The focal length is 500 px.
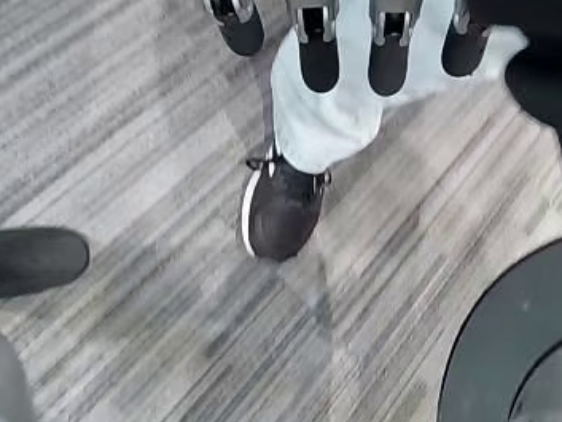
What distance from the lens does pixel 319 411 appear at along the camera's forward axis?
643 mm

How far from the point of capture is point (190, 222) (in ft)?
1.934

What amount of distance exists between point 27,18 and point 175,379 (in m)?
0.406

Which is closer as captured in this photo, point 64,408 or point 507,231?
point 64,408

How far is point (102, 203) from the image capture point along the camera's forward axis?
55.9 centimetres

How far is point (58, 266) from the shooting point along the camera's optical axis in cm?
53.8

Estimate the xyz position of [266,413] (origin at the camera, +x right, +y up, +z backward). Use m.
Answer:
(-0.014, -0.240, -0.621)

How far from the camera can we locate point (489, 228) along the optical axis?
743mm

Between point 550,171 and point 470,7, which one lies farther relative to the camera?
point 550,171

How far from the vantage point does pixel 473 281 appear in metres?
0.732

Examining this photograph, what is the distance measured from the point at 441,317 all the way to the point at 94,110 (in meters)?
0.524

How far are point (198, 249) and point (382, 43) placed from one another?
0.443 m

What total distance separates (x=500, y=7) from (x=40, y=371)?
1.877ft

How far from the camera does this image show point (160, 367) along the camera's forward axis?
0.579 meters

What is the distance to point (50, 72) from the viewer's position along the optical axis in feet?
1.782

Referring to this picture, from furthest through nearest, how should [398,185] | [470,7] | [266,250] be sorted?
[398,185]
[266,250]
[470,7]

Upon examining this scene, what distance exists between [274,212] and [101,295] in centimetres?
19.5

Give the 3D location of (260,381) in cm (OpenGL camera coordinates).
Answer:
(-2.1, -20.1, -61.7)

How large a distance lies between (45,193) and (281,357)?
316 millimetres

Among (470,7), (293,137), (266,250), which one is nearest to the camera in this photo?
(470,7)

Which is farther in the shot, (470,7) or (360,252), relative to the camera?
(360,252)

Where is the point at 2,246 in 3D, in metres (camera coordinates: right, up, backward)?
(-0.257, -0.031, -0.522)

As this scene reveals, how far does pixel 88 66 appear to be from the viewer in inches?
21.82
